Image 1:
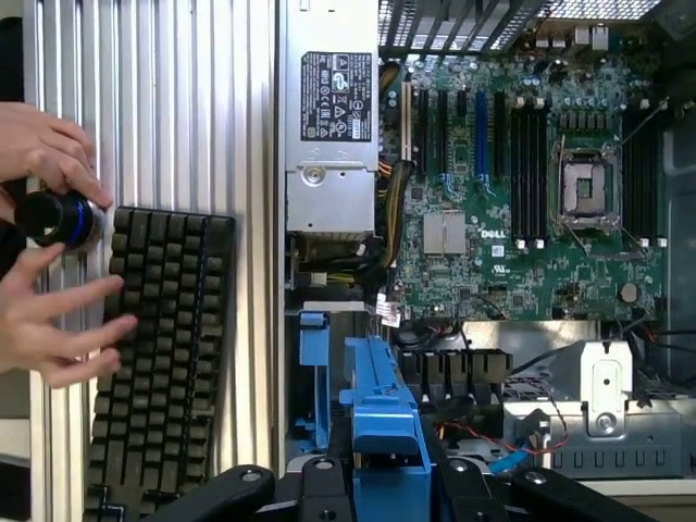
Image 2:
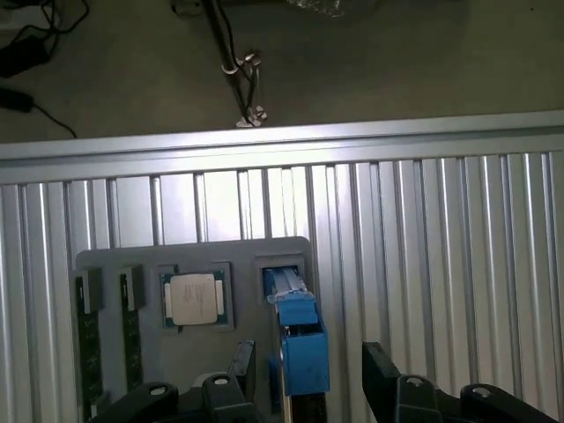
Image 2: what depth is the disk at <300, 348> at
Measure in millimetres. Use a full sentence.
The depth of the disk at <300, 348> is 150 mm.

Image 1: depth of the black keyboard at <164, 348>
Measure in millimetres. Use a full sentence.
As far as I can tell, the black keyboard at <164, 348> is 436 mm from the camera.

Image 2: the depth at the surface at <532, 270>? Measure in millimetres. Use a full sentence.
Along the camera's viewing axis, the surface at <532, 270> is 315 mm out.

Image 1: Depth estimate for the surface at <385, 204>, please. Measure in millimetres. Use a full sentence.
The surface at <385, 204> appears at a camera distance of 381 mm.

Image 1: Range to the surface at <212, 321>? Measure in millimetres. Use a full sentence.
The depth of the surface at <212, 321> is 436 mm.

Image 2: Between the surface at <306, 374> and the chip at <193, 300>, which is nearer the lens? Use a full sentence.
Comparing the chip at <193, 300> and the surface at <306, 374>, the smaller distance from the camera belongs to the surface at <306, 374>.

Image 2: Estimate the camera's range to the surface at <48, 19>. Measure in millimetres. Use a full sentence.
The camera sees the surface at <48, 19> at a depth of 1105 mm.

